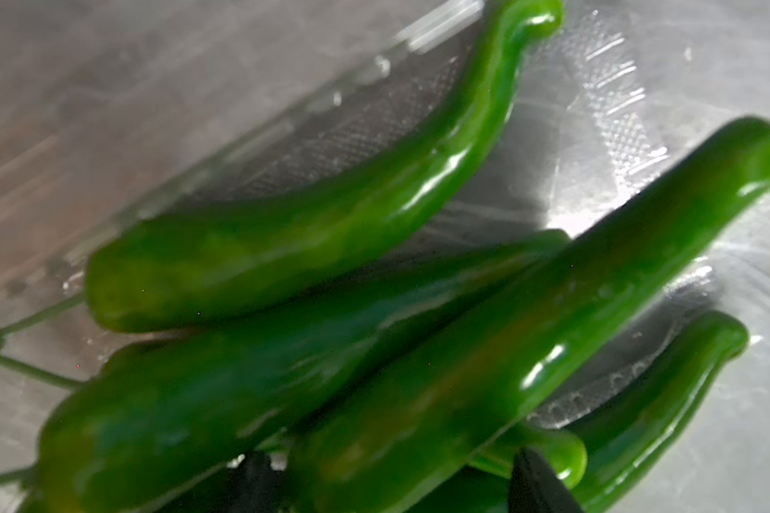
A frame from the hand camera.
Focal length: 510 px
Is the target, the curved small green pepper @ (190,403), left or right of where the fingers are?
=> left
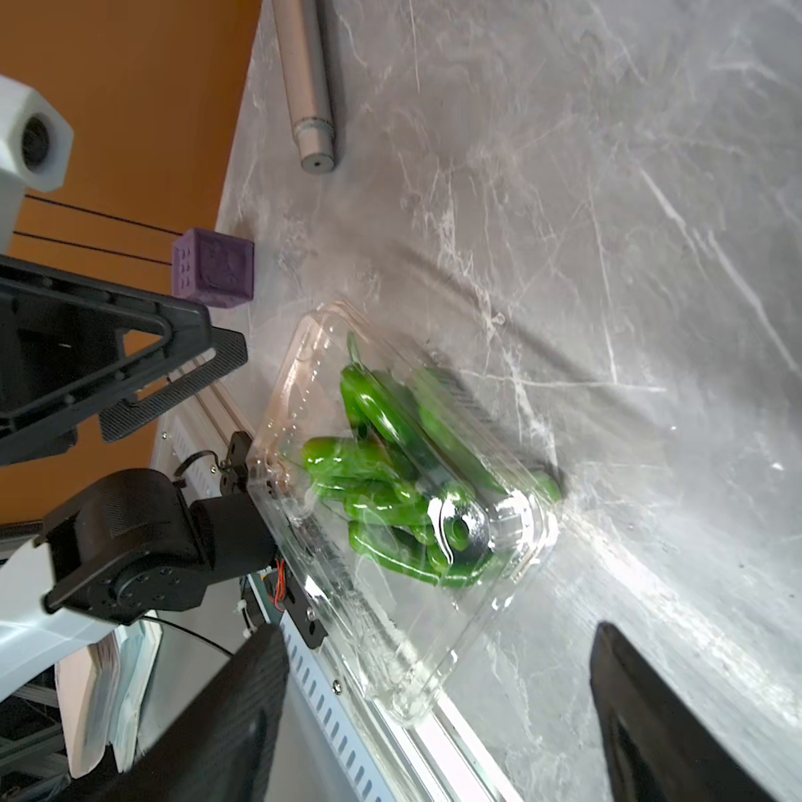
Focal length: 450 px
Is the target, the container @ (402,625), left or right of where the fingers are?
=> left
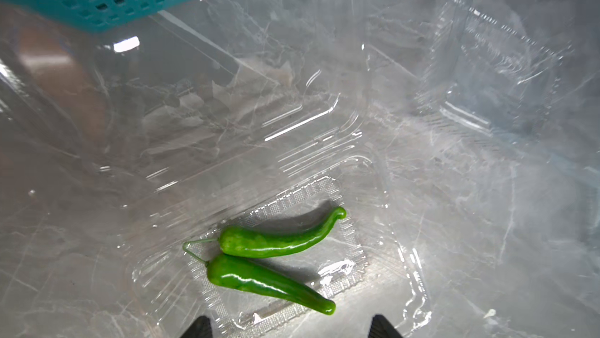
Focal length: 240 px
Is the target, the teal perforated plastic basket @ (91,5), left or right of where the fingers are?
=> left
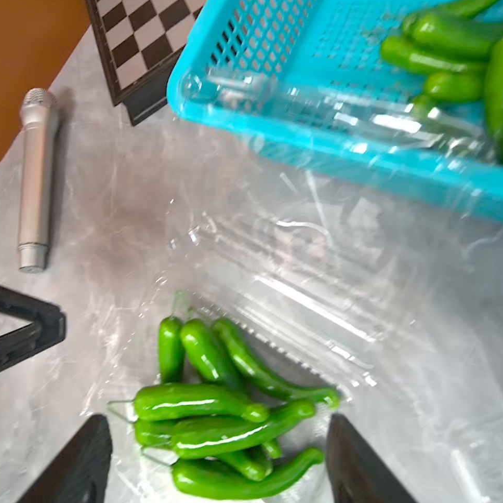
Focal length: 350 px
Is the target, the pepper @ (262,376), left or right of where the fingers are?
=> right
